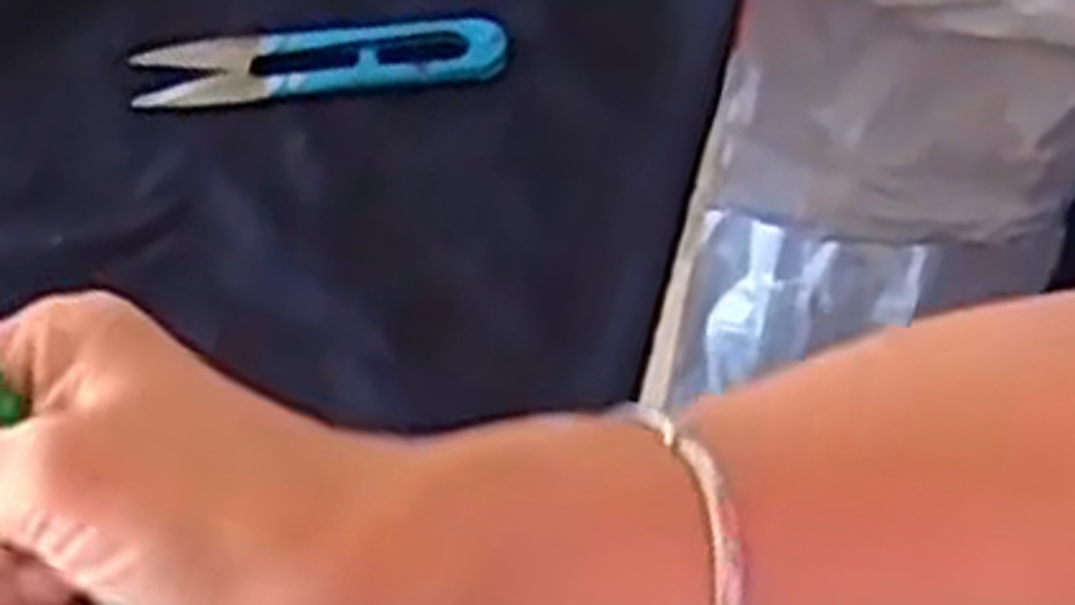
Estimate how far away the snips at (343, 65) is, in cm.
64.0
